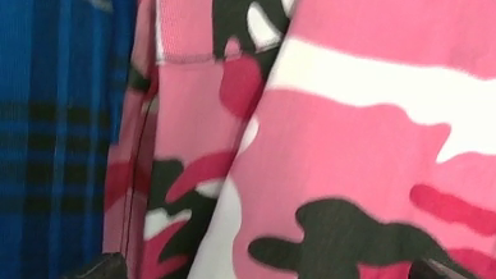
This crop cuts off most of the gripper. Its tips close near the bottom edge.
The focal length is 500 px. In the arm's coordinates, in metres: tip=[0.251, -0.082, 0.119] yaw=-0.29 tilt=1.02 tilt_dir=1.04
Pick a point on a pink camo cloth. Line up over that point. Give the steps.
Pink camo cloth: pixel (377, 105)
Going straight down, the gripper lands at: (229, 269)
Gap right in the image ≈ 0.066 m
Gap up in the image ≈ 0.072 m
Image right, in the arm's axes = (cos(yaw), sin(yaw)) = (cos(-0.29), sin(-0.29)) = (0.958, -0.286)
Image up, in the arm's axes = (-sin(yaw), cos(yaw)) = (0.286, 0.958)
Move = gap right × image right + gap up × image up = 0.066 × (0.958, -0.286) + 0.072 × (0.286, 0.958) = (0.084, 0.050) m
New position = tip + move = (0.251, -0.082) + (0.084, 0.050) = (0.335, -0.032) m
Distance to move = √(0.084² + 0.050²) = 0.098 m
Lined up to begin with (within 0.02 m)? 0.098 ≥ 0.02, so no
